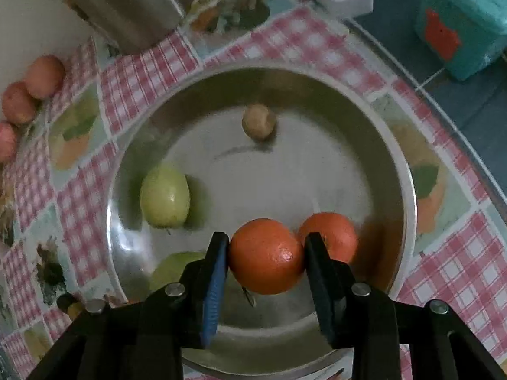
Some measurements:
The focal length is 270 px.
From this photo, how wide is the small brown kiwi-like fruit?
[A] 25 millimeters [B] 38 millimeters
A
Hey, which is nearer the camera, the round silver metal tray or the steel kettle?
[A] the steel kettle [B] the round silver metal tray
B
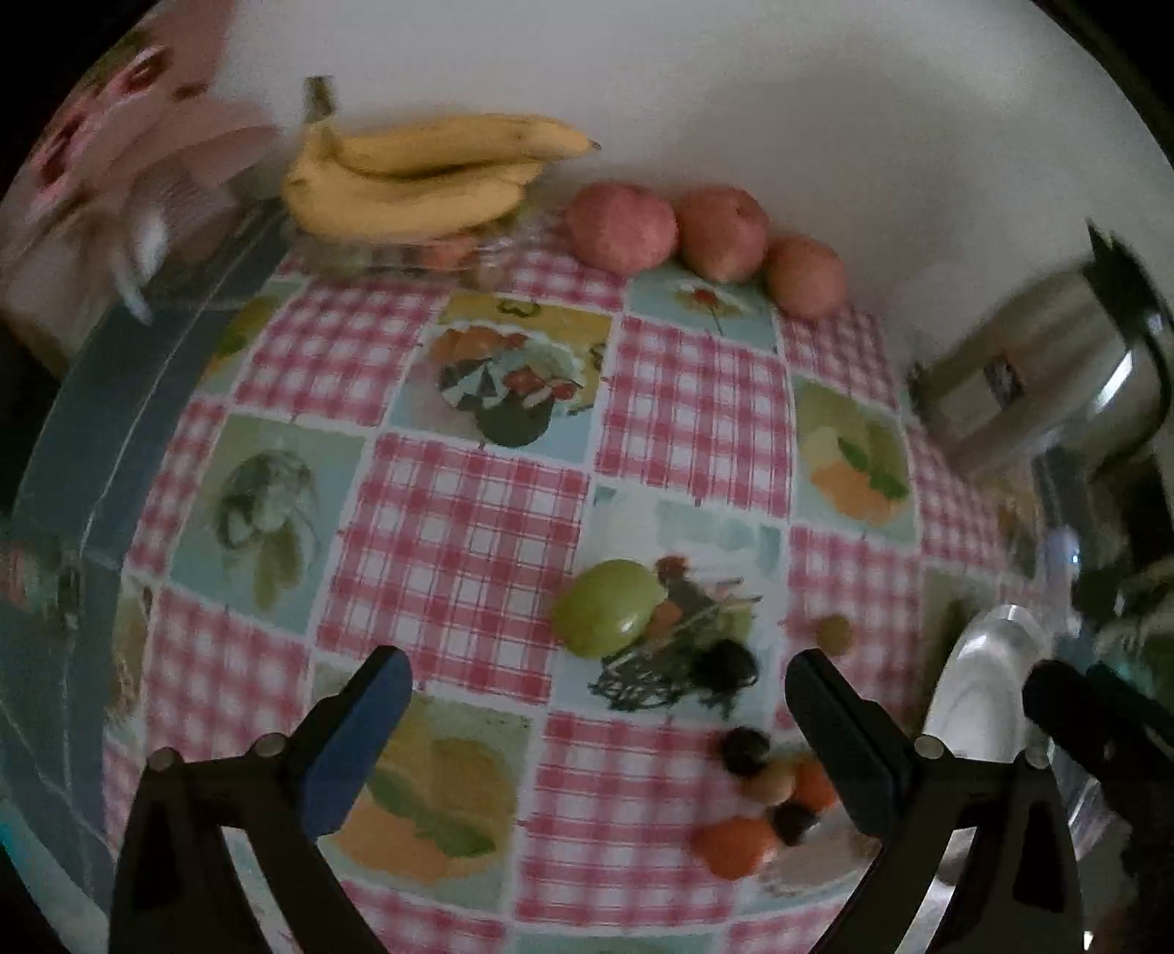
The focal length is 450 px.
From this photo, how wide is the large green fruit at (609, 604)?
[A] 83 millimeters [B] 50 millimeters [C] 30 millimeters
B
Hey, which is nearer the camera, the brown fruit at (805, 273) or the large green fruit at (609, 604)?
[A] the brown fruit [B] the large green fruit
B
